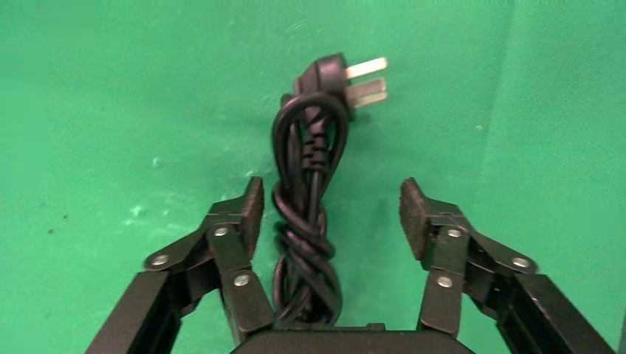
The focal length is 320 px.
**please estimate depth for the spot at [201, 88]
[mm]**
181 mm.

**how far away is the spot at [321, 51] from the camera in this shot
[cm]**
18.3 cm.

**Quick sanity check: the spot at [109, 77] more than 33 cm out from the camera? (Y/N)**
N.

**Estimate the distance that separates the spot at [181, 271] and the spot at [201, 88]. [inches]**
4.5 in.

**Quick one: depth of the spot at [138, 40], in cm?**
17.8 cm.

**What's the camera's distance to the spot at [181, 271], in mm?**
104 mm.

